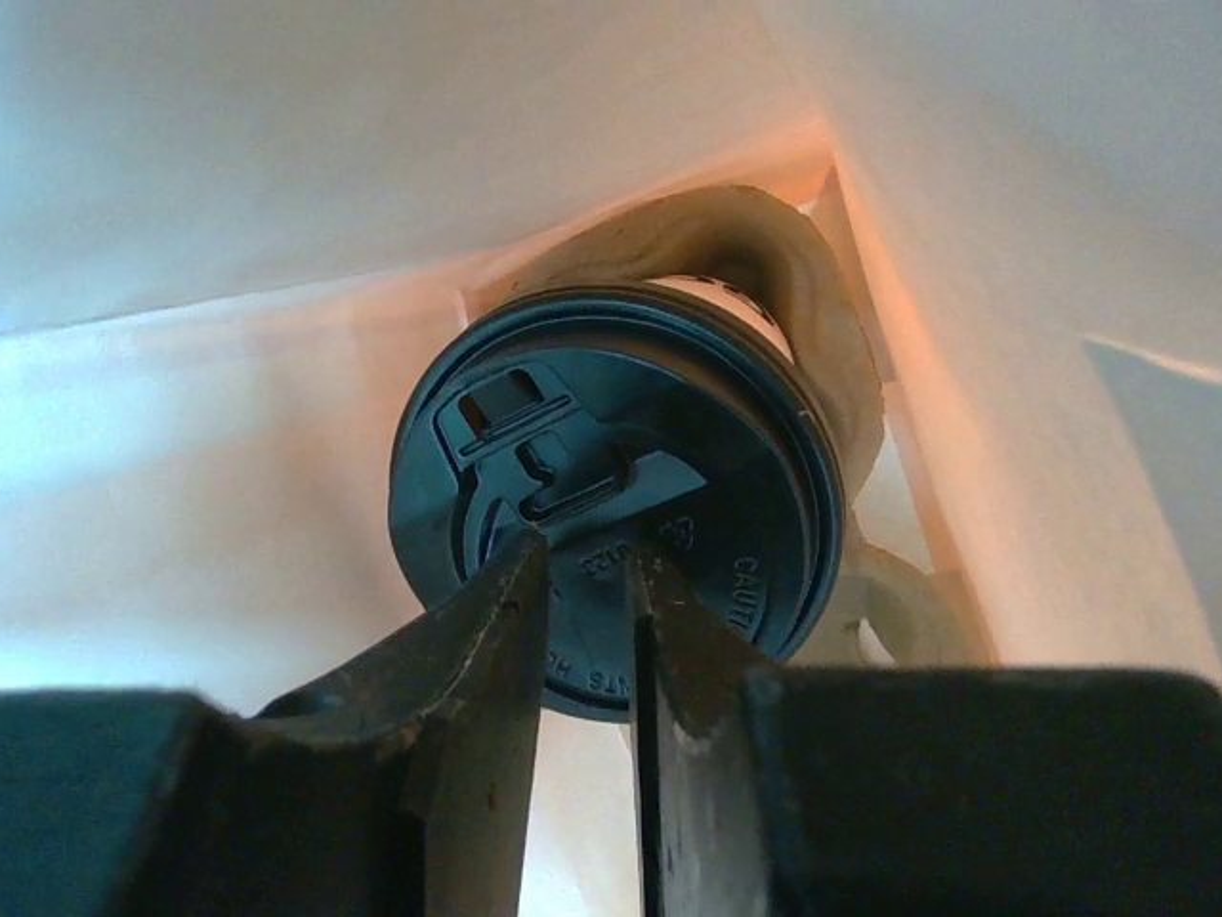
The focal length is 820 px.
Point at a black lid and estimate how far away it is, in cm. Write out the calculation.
Location: (611, 425)
Endpoints: (405, 573), (816, 413)
Size in the image = sqrt((816 - 405)**2 + (573 - 413)**2) = 441 px
Actual size ~ 8.9 cm
Distance = focal length * actual size / size in the image = 820 * 8.9 / 441 = 16.5 cm
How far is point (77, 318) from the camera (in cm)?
21.2
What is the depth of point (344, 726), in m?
0.065
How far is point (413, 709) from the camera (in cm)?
7.3
